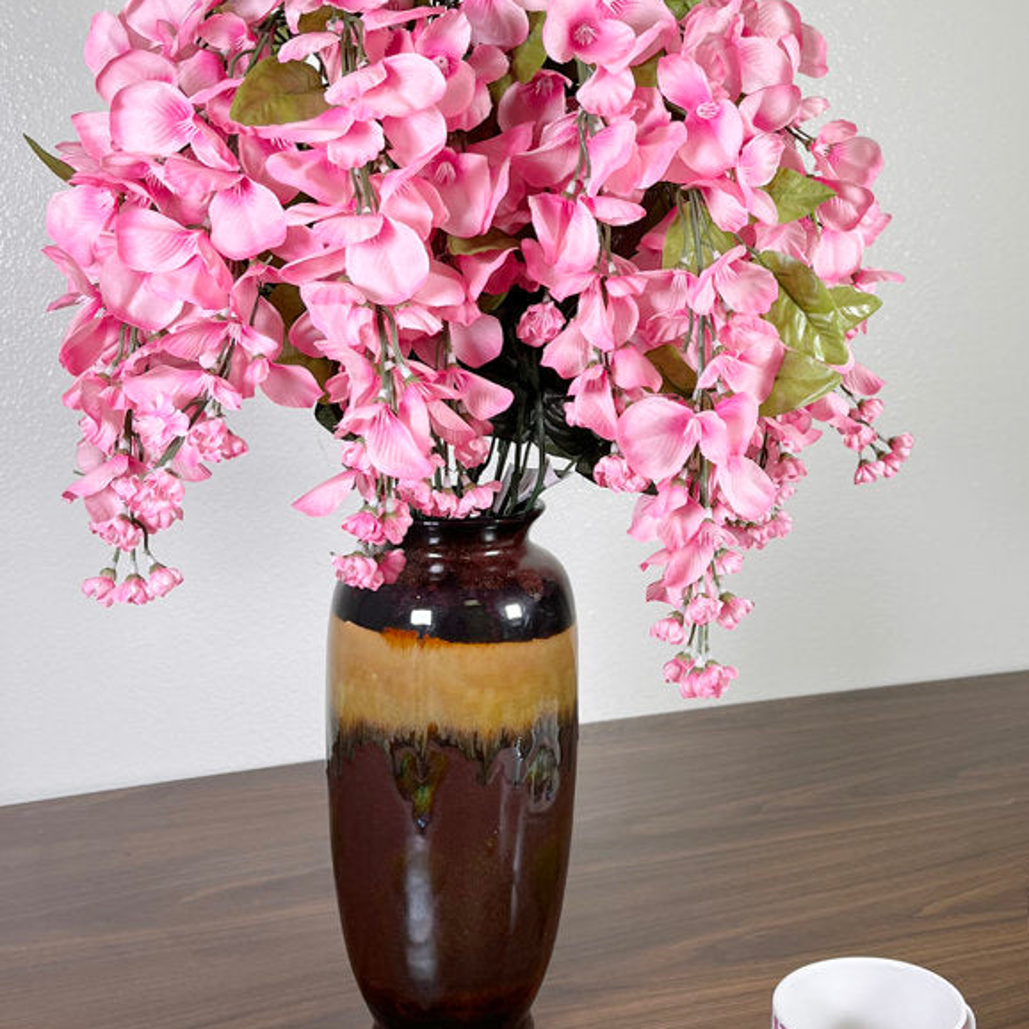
Give me the depth of the glossy glazed vase. Reply in plain English. Answer: 1043 millimetres.
Does the camera see the spot at pixel (70, 627) from a shorter distance than the spot at pixel (499, 563)? Return a boolean. Answer: False
What's the z-distance of the spot at pixel (604, 24) from the camera? Reply in plain English. Answer: Somewhere near 953 millimetres.
What is the Euclidean distance between the glossy glazed vase seen at (454, 789) and the pink wisteria arrangement seen at (461, 221)? Reply in plain English. Answer: It's about 269 millimetres.
